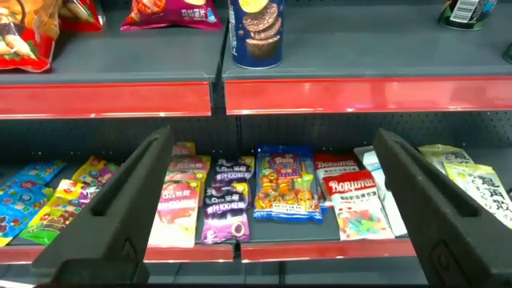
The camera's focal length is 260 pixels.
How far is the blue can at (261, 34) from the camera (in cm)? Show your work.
True span ≈ 6.1 cm
Edges: (230, 34), (282, 34)
Span in pixels = 282 − 230 = 52 px
Depth = focal length × true span ÷ span in pixels = 260 × 6.1 ÷ 52 = 30.5 cm
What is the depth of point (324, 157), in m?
0.759
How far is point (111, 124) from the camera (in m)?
0.752
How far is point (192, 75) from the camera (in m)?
0.304
